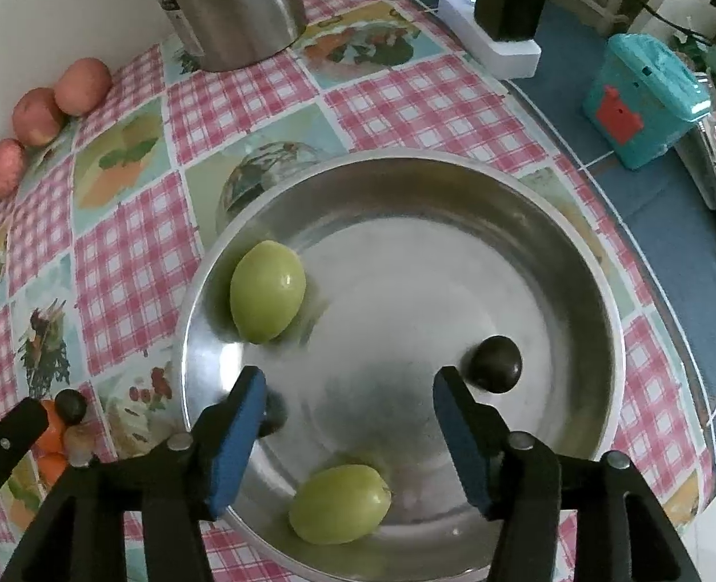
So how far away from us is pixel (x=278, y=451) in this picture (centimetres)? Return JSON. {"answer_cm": 17.6}
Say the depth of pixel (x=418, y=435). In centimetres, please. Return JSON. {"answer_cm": 17.5}
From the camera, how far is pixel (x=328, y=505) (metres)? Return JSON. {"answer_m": 0.139}
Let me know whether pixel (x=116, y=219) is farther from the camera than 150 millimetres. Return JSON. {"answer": true}
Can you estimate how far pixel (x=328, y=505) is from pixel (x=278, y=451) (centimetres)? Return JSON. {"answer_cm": 4.9}
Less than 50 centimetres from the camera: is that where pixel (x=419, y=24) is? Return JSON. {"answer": true}
